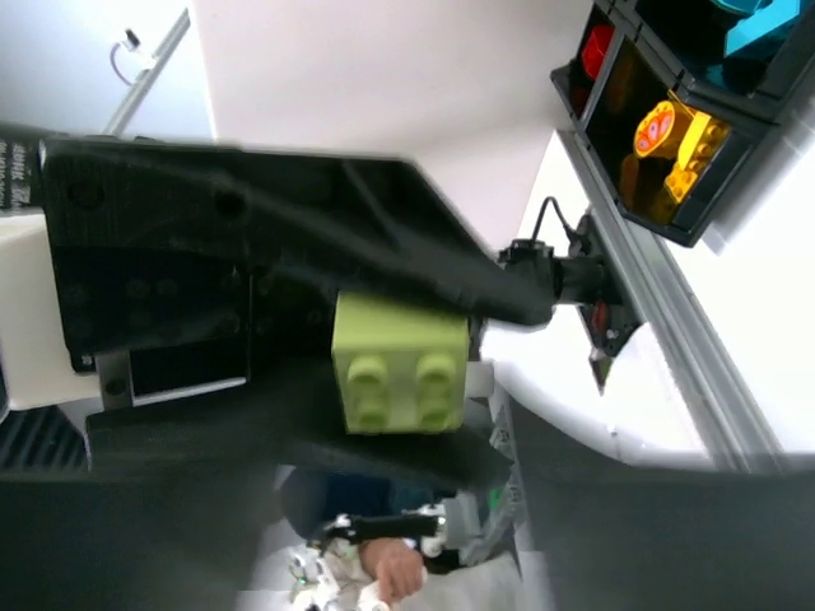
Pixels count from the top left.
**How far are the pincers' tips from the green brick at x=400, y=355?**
Straight-line range from the fingertips to the green brick at x=400, y=355: 3.2 centimeters.

